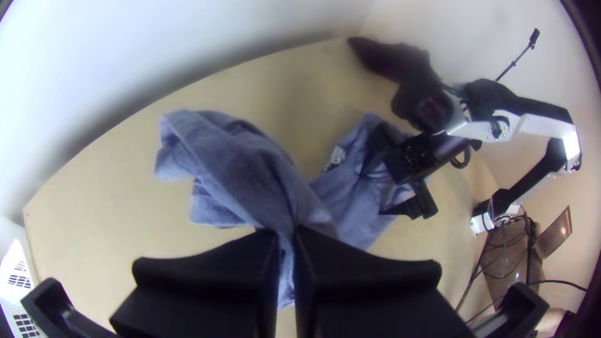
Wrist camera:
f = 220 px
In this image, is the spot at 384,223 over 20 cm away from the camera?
yes
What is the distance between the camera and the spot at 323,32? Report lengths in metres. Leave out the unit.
0.772
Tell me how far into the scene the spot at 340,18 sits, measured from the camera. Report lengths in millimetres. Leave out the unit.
743
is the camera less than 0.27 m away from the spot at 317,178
no
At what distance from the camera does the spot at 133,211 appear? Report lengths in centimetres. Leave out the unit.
27.7
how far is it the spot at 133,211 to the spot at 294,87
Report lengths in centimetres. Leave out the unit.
39.1
